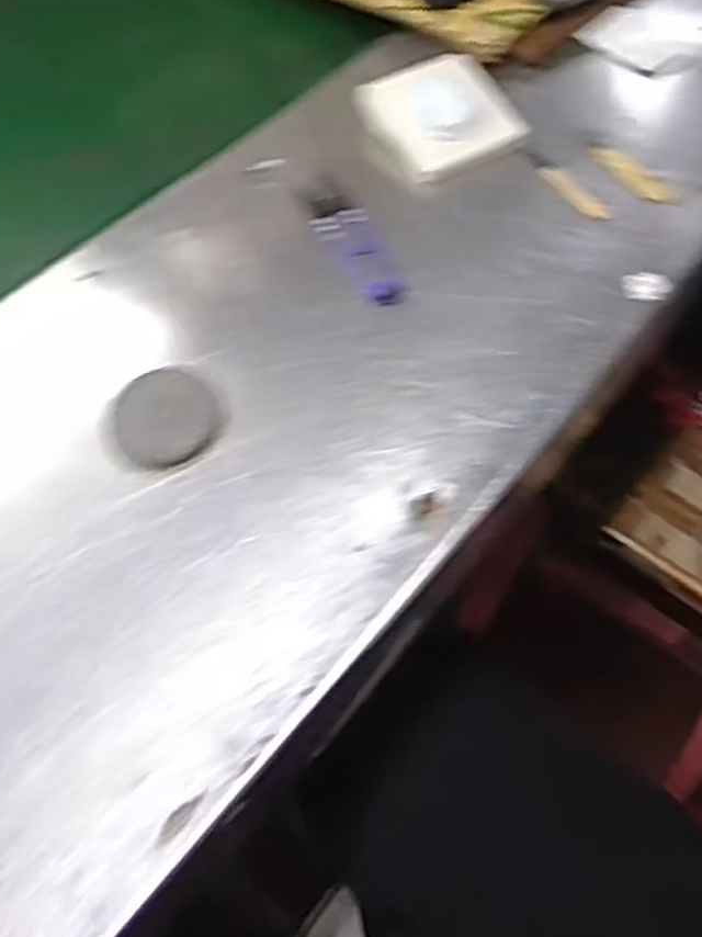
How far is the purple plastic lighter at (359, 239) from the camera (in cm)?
53.7
